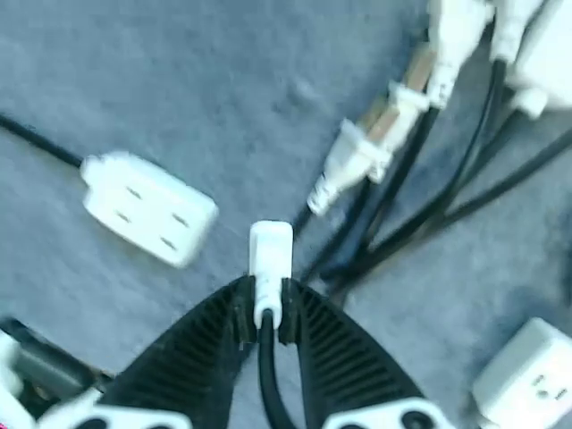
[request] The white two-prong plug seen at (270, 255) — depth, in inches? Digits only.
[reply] 5.0
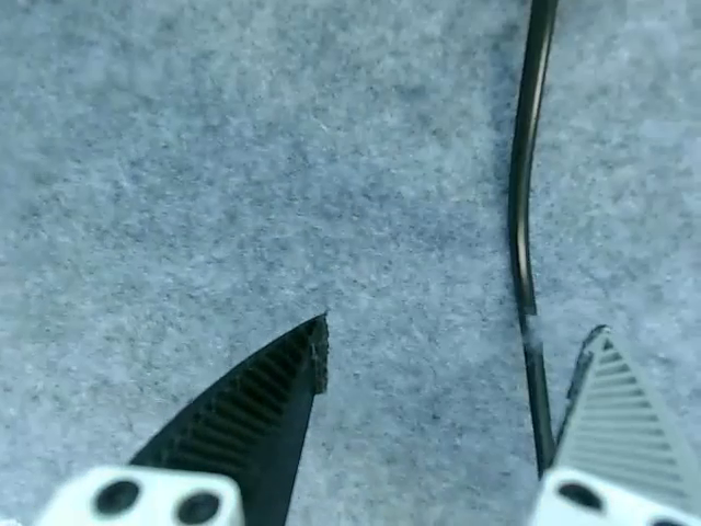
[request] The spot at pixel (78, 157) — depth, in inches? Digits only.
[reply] 5.9
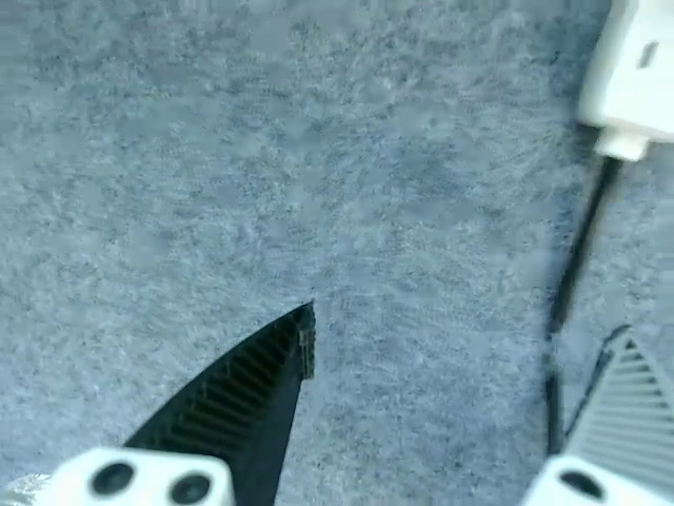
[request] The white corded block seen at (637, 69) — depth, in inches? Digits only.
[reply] 4.8
